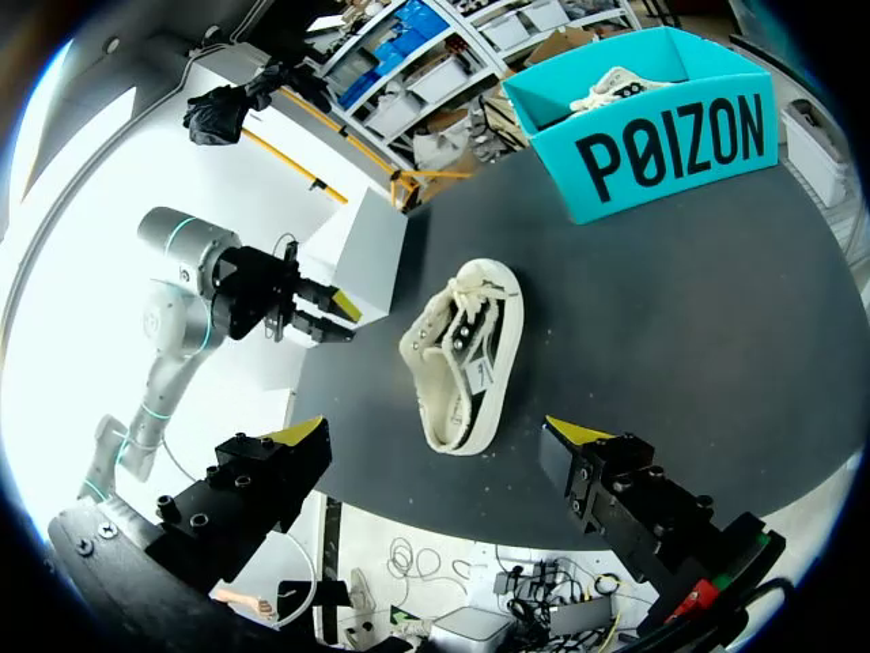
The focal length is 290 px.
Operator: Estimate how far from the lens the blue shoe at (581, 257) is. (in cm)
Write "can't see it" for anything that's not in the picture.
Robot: can't see it
